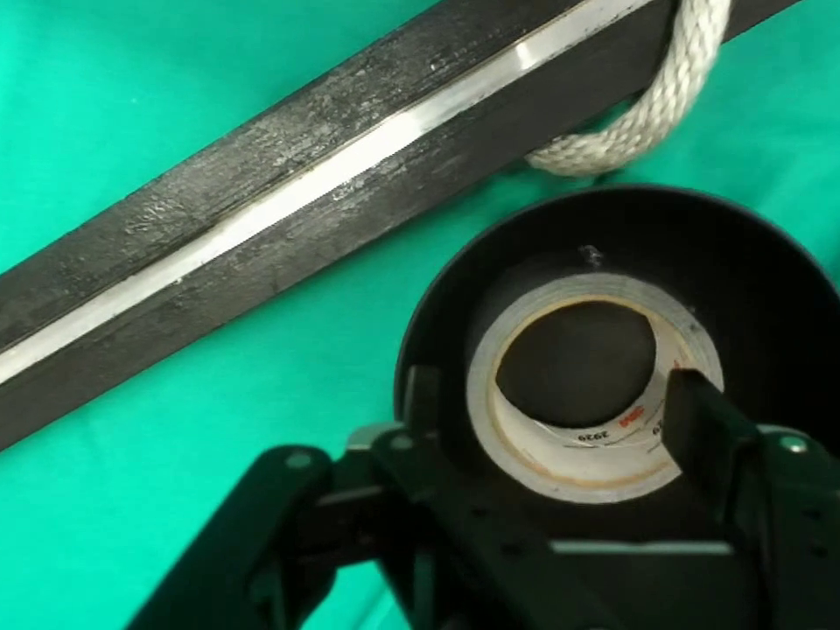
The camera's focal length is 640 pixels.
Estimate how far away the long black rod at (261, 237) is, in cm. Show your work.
Actual size ≈ 6.6 cm
Edges: (210, 145), (289, 287)
Size in pixels = √((289 − 210)² + (287 − 145)²) = 162 px
Depth = focal length × actual size / size in pixels = 640 × 6.6 / 162 = 26.1 cm
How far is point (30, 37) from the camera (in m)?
0.271
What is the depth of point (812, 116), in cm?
27.1
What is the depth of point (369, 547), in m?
0.118
